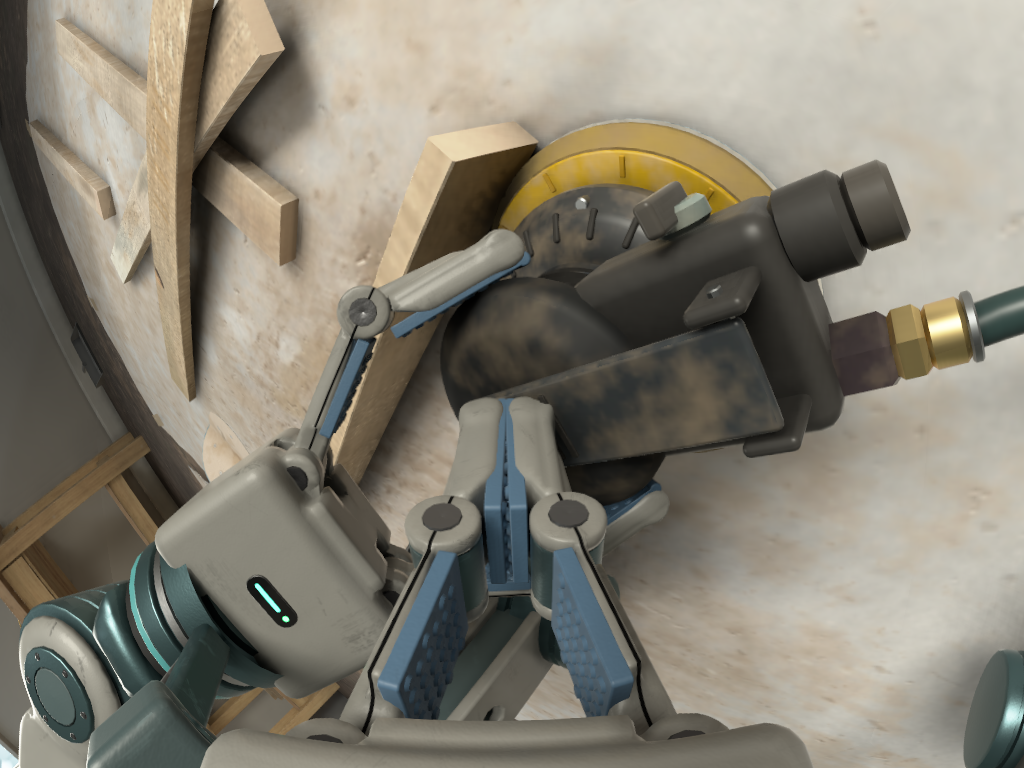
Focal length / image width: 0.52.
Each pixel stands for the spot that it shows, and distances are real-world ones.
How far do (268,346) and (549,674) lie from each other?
437 mm

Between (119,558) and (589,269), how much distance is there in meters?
2.811

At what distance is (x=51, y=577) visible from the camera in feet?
4.805

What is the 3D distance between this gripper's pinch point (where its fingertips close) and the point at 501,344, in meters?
0.033

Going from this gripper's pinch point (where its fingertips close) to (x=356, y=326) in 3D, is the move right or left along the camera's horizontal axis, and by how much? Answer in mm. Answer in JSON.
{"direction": "left", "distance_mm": 41}

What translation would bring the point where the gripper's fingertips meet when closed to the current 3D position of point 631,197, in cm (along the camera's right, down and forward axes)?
(4.0, -8.1, 2.7)

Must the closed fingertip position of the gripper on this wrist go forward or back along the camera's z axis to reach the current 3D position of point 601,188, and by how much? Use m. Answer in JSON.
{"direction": "forward", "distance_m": 0.033}

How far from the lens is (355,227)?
0.296 metres

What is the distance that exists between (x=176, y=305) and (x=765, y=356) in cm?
55.6

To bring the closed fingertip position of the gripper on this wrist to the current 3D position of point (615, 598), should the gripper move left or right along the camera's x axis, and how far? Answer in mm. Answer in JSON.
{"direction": "right", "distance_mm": 20}

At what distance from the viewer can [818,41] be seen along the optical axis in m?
0.121

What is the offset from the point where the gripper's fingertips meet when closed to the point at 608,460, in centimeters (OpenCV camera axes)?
(2.6, -0.1, 0.2)

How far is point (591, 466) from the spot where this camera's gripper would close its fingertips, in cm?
2.8

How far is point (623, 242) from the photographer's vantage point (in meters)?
0.160

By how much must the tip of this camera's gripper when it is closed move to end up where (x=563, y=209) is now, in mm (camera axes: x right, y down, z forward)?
(19, -80, 39)

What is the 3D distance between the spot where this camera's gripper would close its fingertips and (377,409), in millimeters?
224

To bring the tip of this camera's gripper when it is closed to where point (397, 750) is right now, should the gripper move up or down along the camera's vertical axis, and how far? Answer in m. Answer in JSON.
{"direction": "down", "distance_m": 0.020}

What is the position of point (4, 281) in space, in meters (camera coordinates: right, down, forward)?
(-2.349, -0.475, 1.618)

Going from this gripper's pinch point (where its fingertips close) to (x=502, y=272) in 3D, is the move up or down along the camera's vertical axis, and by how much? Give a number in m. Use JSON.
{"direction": "up", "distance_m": 0.052}

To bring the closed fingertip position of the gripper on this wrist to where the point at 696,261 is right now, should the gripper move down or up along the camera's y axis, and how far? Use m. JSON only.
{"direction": "up", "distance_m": 0.048}
